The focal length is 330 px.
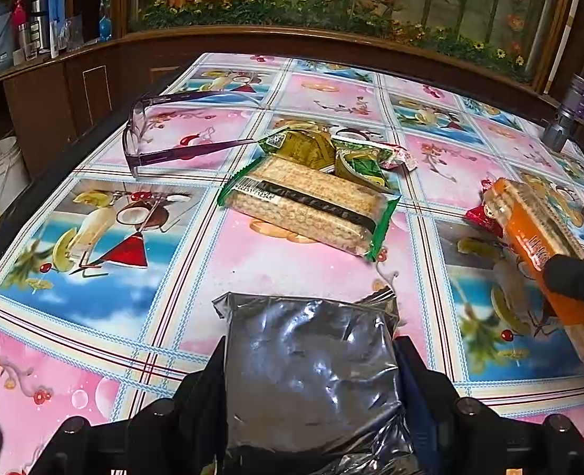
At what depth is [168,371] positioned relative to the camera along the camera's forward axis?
0.433ft

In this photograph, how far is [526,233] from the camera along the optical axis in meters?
0.132

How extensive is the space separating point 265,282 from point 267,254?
2.1 centimetres

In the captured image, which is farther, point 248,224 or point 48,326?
point 248,224

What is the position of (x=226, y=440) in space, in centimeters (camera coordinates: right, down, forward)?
(-1.9, 5.6, 7.6)

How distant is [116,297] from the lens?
158mm

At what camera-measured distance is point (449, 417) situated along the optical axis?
2.55 inches

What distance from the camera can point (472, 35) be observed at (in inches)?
39.69

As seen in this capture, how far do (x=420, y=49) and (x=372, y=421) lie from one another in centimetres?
132.9

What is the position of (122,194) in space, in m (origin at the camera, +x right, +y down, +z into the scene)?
(-0.130, -0.034, 0.222)

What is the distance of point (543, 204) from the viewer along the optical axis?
0.142m

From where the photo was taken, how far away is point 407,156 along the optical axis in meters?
0.261

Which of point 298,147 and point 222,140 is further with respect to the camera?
point 222,140

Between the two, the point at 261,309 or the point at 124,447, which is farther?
the point at 261,309

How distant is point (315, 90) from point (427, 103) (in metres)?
0.174

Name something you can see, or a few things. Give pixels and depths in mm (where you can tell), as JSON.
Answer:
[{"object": "silver foil packet", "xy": [312, 388], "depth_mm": 88}, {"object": "white bucket", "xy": [4, 167]}, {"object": "table", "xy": [297, 267], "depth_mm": 183}]

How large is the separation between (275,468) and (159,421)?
3.3cm

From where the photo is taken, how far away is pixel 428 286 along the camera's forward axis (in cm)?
18.0
